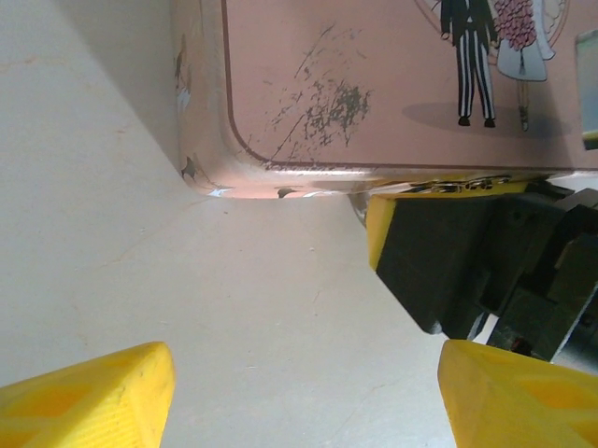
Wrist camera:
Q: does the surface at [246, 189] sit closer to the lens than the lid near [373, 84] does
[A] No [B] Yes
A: [A]
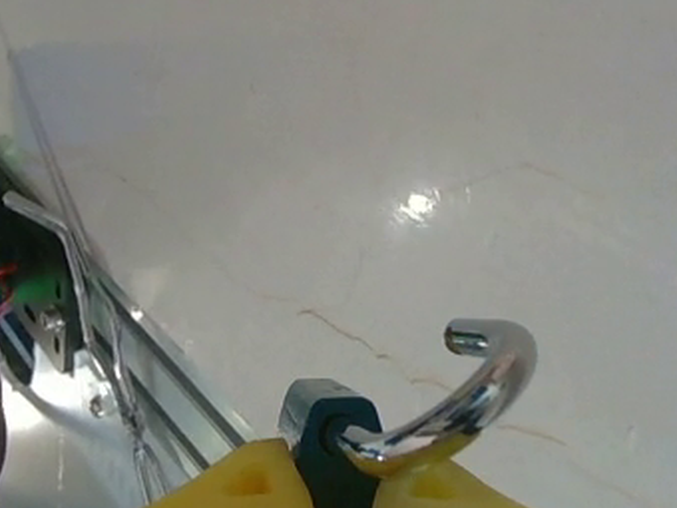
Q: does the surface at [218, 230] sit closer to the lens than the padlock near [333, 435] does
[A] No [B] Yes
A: [A]
